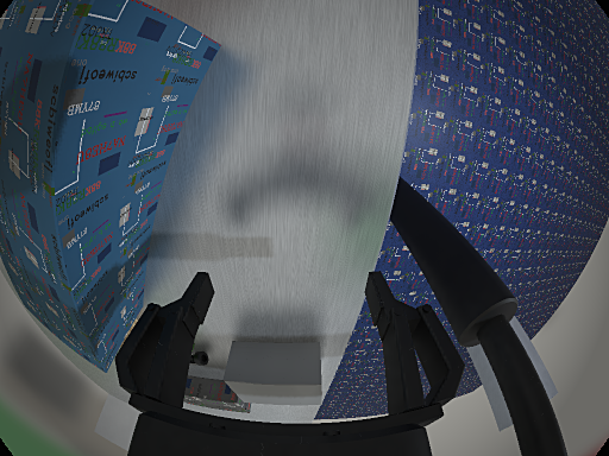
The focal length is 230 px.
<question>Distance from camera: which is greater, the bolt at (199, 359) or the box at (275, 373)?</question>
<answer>bolt</answer>
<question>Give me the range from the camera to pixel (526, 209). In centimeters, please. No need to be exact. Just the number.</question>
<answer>112</answer>
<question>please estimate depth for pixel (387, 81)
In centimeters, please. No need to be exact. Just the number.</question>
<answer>10</answer>
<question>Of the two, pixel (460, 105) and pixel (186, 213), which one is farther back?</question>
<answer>pixel (460, 105)</answer>
